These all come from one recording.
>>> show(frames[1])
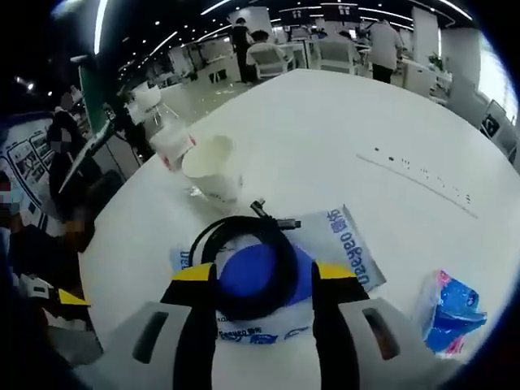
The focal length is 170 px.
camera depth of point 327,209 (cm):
19
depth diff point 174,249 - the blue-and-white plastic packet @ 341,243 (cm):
5
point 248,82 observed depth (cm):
292
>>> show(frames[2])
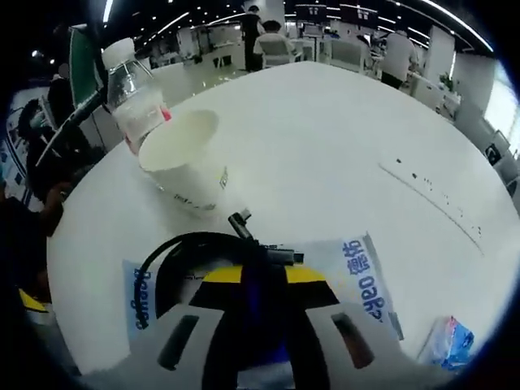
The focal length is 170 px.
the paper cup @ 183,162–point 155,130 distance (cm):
6
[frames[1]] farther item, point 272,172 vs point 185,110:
point 185,110
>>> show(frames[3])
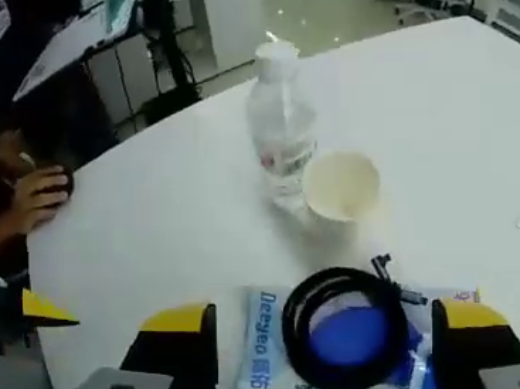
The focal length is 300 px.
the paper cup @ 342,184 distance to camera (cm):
24
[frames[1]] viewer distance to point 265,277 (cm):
15
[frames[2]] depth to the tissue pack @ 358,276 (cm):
10
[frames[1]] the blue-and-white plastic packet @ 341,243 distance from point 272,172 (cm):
15
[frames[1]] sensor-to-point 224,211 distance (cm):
23
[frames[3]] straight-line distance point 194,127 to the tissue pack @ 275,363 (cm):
34
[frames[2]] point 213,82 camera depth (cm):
267
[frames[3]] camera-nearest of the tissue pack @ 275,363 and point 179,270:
tissue pack @ 275,363
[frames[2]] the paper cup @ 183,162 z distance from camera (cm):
10
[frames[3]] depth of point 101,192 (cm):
39
